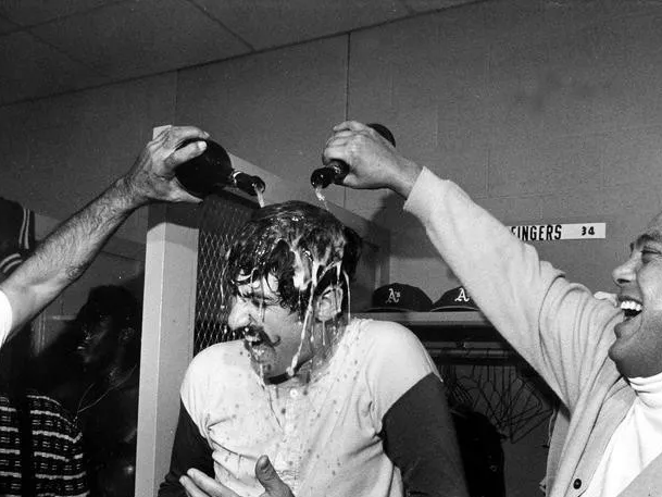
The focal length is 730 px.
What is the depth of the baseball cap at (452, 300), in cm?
231.1
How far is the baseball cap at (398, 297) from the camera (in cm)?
239.3
